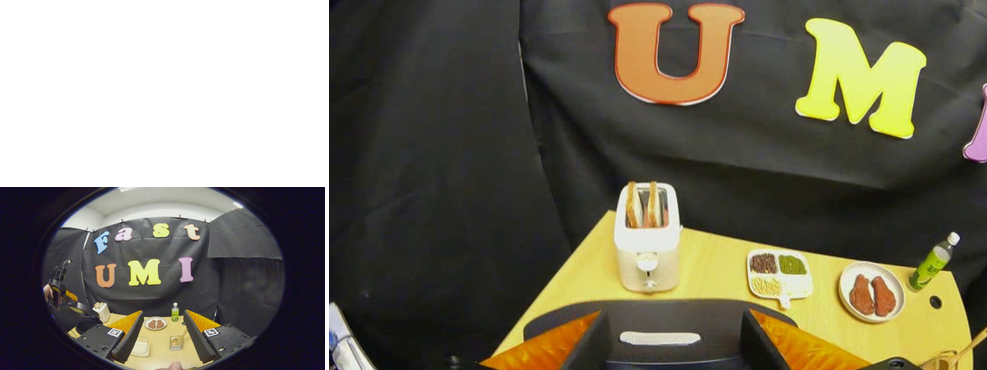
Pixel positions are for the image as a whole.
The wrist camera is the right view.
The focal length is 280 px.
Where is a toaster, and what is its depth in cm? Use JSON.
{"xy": [649, 251], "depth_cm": 44.7}
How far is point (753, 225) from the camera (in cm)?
78.4
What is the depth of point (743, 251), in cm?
64.4
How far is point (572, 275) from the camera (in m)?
0.548
